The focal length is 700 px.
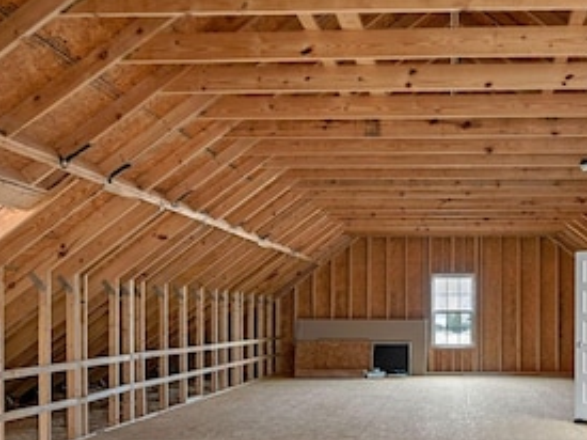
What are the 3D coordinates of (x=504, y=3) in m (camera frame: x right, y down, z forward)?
(1.13, -1.14, 3.74)

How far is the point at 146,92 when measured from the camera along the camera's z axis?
5369 millimetres

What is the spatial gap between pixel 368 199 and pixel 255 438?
437 cm

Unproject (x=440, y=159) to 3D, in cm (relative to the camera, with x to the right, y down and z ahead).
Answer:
(158, -65, 745)

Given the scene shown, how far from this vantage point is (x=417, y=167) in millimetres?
7919

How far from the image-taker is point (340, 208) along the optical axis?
11020mm

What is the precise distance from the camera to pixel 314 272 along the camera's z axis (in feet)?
50.0

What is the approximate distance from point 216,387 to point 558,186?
251 inches

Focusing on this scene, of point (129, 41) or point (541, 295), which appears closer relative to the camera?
point (129, 41)

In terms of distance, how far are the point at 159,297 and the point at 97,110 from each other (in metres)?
4.56

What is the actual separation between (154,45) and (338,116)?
5.40ft

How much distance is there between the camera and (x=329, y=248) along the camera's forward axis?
1425 cm

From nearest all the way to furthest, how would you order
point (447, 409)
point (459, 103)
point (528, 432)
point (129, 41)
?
point (129, 41) < point (459, 103) < point (528, 432) < point (447, 409)

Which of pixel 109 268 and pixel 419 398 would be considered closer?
pixel 109 268

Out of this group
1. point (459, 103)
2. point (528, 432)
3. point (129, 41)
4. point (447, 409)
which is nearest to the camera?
point (129, 41)

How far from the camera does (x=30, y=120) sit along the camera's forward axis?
4.80 m

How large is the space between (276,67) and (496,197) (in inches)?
216

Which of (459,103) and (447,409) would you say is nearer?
(459,103)

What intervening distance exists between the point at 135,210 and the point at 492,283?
9.50 m

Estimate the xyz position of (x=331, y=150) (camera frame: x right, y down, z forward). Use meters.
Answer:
(0.42, -0.69, 7.37)

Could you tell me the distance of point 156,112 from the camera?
19.4 ft

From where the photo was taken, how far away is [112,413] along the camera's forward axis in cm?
812

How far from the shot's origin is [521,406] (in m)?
9.01
